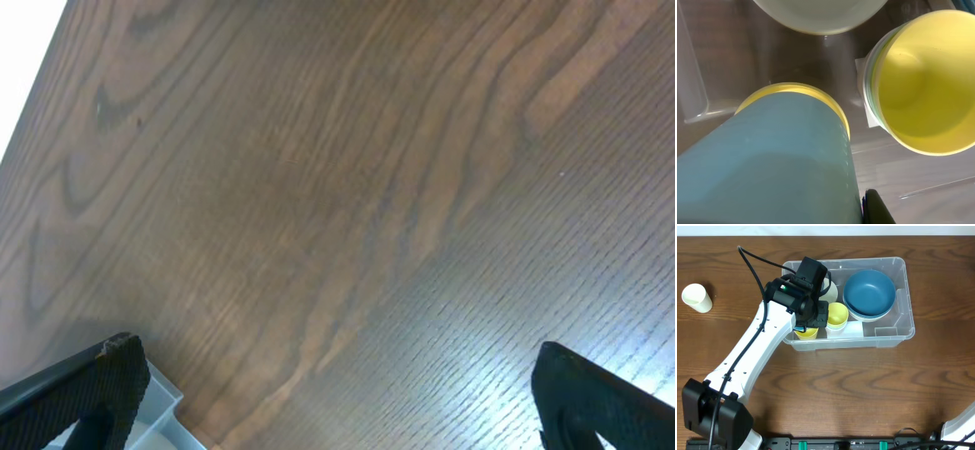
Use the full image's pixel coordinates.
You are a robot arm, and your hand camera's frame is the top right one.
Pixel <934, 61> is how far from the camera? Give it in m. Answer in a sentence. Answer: Pixel <934, 61> is at a depth of 0.190 meters.
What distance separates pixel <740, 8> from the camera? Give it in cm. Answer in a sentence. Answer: Pixel <740, 8> appears at a camera distance of 24.0 centimeters.
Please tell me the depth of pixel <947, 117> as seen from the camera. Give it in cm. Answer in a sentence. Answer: Pixel <947, 117> appears at a camera distance of 16.2 centimeters.
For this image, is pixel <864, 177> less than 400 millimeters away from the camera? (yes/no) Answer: Yes.
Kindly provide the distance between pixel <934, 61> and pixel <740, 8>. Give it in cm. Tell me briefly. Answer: Straight-line distance, pixel <934, 61> to pixel <740, 8>: 18.2 centimeters.
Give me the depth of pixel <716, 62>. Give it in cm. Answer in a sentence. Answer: The range from the camera to pixel <716, 62> is 24.8 centimeters.
